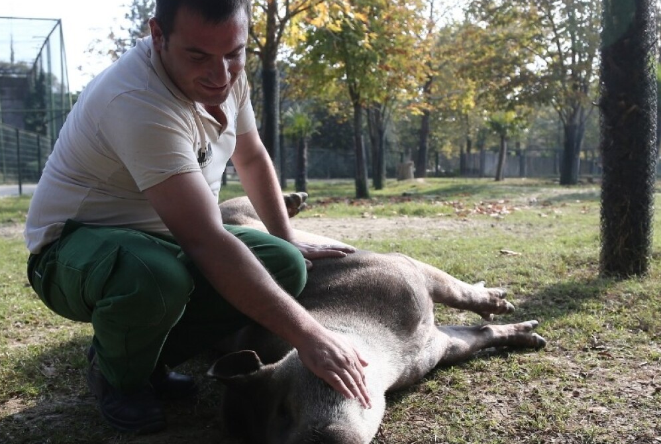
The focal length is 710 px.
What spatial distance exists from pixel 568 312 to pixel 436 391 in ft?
5.37

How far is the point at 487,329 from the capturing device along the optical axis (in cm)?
389

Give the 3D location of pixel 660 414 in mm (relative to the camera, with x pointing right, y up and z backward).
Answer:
(1381, -807, -2935)

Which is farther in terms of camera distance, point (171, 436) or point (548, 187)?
point (548, 187)

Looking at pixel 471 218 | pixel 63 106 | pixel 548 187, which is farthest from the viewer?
pixel 63 106

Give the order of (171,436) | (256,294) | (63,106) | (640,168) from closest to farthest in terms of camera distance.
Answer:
(256,294) < (171,436) < (640,168) < (63,106)

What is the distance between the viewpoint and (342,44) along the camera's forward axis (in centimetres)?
1591

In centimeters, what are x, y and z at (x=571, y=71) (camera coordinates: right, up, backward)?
(804, 499, -2355)

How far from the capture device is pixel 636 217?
17.6ft

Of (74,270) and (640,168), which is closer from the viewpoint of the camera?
(74,270)

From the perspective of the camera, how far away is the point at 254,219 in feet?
16.5

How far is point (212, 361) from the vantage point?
390 centimetres

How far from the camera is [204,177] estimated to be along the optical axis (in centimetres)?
307

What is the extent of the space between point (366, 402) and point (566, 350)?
194 centimetres

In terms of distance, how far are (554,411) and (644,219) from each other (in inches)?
114

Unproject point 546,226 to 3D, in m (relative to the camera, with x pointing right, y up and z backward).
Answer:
(2.87, -0.07, -9.38)

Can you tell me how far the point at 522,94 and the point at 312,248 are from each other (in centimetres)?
2131

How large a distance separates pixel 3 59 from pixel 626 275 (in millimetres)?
23072

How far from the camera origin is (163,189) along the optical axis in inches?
99.0

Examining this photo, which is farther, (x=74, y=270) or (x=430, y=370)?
(x=430, y=370)

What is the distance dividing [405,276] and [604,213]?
2.58 metres

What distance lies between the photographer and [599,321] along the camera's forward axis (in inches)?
170

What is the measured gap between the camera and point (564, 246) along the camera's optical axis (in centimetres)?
723
